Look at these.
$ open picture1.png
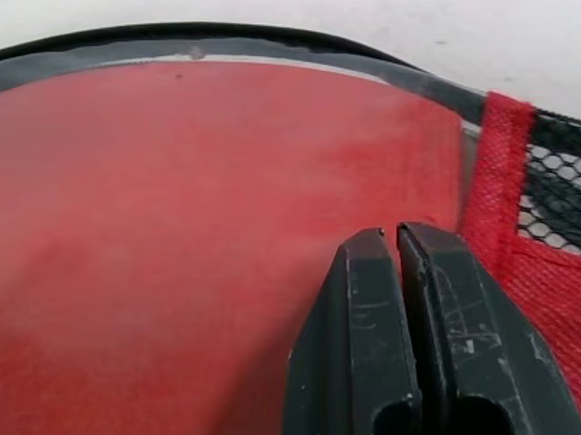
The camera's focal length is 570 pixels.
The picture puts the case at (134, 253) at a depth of 11.2 centimeters.
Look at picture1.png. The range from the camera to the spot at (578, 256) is 10.7 centimeters.
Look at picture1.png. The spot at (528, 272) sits 10.6 centimeters from the camera.
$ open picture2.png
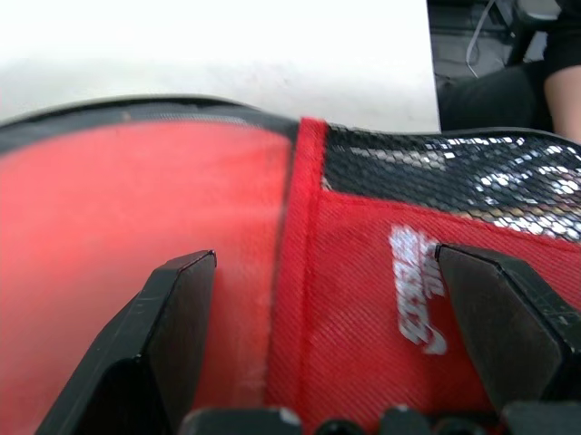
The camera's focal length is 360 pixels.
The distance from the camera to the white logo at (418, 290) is 10.2 centimeters.
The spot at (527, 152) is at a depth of 12.9 centimeters.
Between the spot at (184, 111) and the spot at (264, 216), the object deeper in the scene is the spot at (184, 111).
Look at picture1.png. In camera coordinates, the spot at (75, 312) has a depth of 10.6 centimeters.
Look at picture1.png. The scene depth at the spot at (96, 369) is 9.8 centimeters.
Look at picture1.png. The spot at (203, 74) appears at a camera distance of 15.2 centimeters.
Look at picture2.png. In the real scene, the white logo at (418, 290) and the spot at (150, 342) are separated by 7.3 centimeters, point to point.
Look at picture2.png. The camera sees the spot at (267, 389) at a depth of 8.7 centimeters.
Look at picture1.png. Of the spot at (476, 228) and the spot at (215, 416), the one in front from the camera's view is the spot at (215, 416).
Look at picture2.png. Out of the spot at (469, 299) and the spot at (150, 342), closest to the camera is the spot at (150, 342).
